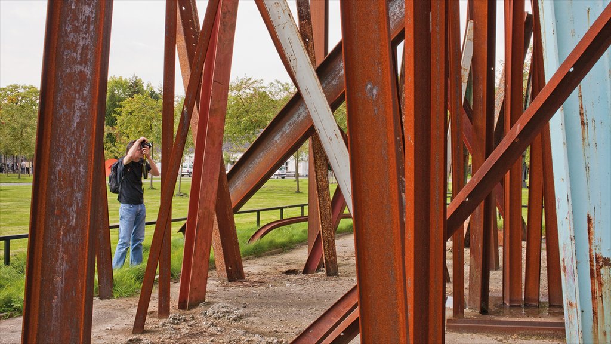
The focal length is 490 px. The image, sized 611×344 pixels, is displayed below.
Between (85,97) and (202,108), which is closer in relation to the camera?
(85,97)

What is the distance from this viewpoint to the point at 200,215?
4707 millimetres

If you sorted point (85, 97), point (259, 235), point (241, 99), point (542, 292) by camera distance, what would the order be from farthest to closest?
point (241, 99) → point (259, 235) → point (542, 292) → point (85, 97)

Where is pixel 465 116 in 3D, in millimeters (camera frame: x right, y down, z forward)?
(1780, -613, 5492)

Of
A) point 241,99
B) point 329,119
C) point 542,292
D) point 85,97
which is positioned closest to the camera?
point 85,97

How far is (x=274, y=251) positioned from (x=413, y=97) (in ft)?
21.4

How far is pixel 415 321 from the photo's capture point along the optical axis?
71.7 inches

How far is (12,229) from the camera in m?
12.8

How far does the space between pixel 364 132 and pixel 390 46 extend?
27 centimetres

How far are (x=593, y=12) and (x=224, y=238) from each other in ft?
13.7

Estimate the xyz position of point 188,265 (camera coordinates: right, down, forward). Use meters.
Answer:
(-1.12, 0.90, 4.75)

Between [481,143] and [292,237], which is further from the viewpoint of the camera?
[292,237]

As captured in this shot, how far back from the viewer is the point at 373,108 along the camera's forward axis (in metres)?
1.49

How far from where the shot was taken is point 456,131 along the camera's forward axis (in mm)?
3176

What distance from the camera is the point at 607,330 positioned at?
300 cm

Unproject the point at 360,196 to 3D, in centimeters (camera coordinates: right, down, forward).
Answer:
(17, 7, 151)

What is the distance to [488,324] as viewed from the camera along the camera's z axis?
13.1 ft

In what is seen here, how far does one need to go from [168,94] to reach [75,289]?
3.09 metres

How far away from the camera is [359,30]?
58.4 inches

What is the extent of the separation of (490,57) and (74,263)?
4.14m

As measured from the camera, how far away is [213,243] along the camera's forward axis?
19.6 ft

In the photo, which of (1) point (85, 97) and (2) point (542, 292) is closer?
(1) point (85, 97)

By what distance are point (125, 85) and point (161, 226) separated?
40291 millimetres
